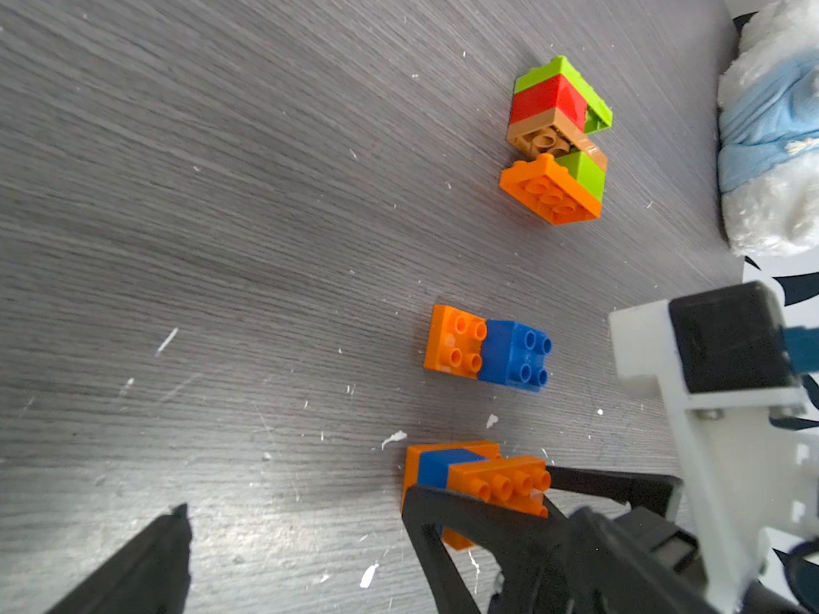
Operator: Would the robot find the block located at column 545, row 187 too wide for its fingers, which open to 0.6 inches?
Robot: yes
Operator: In the camera image, is the block located at column 545, row 187 up or down from the lego located at column 455, row 328?
Robot: up
Operator: Does the block located at column 545, row 187 need to be pushed right or left to be horizontally centred in the photo?
Robot: left
